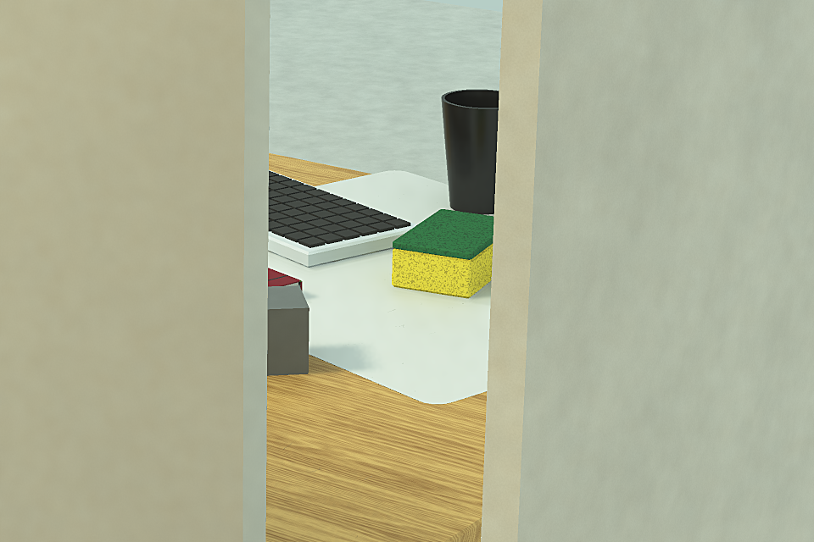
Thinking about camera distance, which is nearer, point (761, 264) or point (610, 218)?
point (610, 218)

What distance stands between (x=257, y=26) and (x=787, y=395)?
42.7 centimetres

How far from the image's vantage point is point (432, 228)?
183.5 cm

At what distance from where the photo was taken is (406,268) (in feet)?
5.900

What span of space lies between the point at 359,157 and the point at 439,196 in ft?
10.542

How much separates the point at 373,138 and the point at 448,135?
345.4 centimetres

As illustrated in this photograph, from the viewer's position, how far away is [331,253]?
1.862 m

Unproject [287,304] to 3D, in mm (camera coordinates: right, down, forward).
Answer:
(-87, 24, 1604)

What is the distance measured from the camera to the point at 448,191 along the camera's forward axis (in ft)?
6.665

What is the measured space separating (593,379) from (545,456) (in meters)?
0.051

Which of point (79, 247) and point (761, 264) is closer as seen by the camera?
point (79, 247)

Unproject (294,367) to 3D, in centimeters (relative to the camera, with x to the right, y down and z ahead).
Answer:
(-8.2, 7.0, 161.0)

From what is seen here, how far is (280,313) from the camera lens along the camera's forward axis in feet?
5.234

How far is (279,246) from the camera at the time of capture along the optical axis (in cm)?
187.5

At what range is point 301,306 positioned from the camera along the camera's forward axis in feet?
5.254

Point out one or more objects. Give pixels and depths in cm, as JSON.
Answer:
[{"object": "sponge", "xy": [445, 254], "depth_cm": 178.1}]

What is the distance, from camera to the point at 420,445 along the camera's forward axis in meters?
1.492
